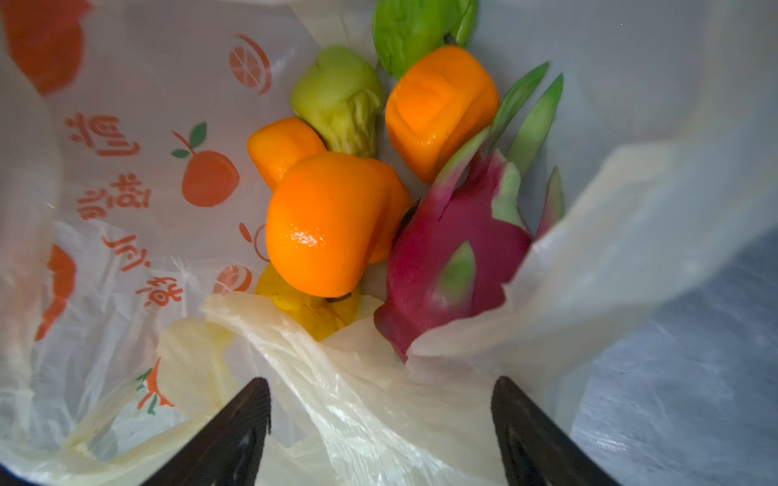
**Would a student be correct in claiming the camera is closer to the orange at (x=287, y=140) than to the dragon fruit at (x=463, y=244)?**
no

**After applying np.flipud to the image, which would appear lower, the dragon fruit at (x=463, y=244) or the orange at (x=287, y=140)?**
the orange

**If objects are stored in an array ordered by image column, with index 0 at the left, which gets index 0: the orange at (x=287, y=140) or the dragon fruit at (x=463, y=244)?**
the orange

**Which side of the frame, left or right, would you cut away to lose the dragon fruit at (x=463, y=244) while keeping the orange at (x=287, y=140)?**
right

